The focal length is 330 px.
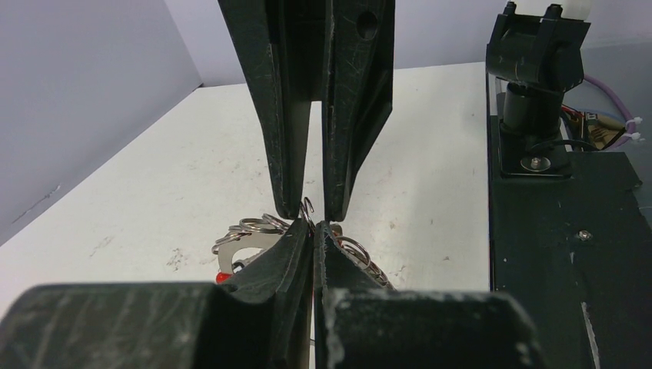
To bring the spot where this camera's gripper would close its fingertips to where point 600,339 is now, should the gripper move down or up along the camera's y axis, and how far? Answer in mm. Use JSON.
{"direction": "down", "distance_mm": 94}

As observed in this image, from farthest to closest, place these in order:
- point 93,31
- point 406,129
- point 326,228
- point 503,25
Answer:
point 93,31 > point 406,129 > point 503,25 > point 326,228

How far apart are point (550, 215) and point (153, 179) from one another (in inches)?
22.89

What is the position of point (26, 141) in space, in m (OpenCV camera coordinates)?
(-0.526, -0.083, 0.580)

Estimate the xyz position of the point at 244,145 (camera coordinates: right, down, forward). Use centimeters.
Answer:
(-14.3, -7.7, 59.4)

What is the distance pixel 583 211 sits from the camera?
12.84 inches

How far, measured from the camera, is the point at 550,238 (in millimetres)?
314

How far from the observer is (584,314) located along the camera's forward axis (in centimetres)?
25.7

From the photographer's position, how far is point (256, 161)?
0.545 metres

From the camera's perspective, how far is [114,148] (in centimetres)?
72.2

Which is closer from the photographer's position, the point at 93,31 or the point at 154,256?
the point at 154,256

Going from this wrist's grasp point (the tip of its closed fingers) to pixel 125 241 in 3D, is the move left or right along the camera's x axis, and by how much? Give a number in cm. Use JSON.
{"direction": "left", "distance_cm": 27.3}

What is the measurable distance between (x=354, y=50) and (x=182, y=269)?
358 millimetres

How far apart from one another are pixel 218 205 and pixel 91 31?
50.2cm

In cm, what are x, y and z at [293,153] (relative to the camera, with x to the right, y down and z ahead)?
(-1.4, -1.6, 14.7)

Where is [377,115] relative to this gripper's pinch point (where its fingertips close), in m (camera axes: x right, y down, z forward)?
(0.032, -0.054, 0.020)

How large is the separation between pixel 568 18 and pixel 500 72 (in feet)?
0.245

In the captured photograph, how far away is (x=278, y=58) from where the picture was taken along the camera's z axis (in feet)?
0.437

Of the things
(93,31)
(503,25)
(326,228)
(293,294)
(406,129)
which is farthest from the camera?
(93,31)

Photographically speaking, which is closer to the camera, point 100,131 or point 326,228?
point 326,228

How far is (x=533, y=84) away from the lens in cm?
35.4

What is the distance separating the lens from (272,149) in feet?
0.464

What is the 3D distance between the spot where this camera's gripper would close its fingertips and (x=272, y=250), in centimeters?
4.7

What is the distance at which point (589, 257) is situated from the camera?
290 mm

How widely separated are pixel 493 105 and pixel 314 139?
0.931ft

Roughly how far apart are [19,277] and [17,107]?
303mm
